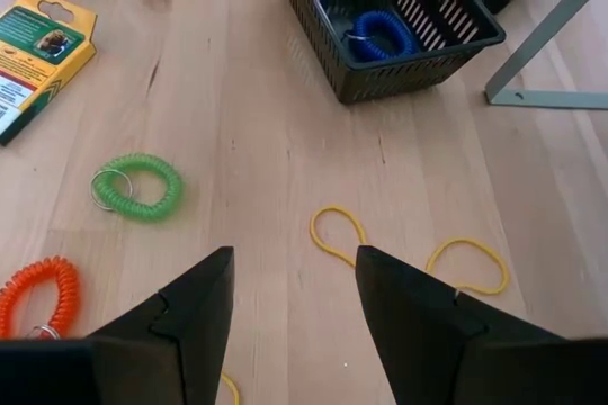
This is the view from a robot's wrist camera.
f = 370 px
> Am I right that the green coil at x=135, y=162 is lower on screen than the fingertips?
No.
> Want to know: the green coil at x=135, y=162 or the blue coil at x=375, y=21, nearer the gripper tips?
The green coil is closer.
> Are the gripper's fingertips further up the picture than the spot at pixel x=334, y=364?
Yes.
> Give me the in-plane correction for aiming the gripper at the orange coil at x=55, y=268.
Jog 12.4 cm left and 4.8 cm down.
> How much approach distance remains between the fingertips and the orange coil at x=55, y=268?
Still 7.5 cm.
